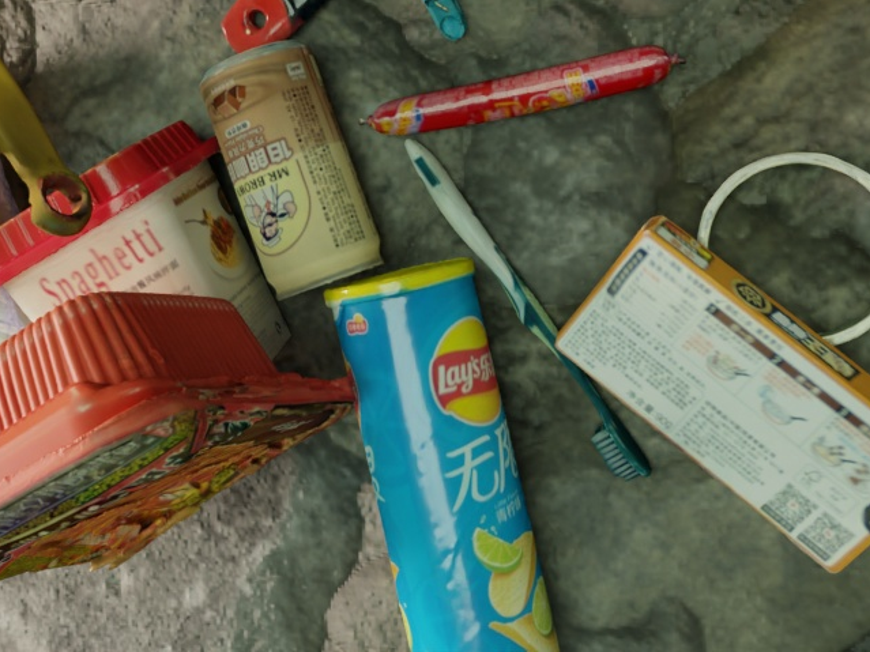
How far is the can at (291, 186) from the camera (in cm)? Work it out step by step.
Opposite edges: (247, 50), (332, 282)
True size ≈ 12.0 cm
Apparent size = √((332 - 247)² + (282 - 50)²) = 247 px
Focal length ≈ 1250 px
Depth = focal length × true size / apparent size = 1250 × 12.0 / 247 = 60.7 cm
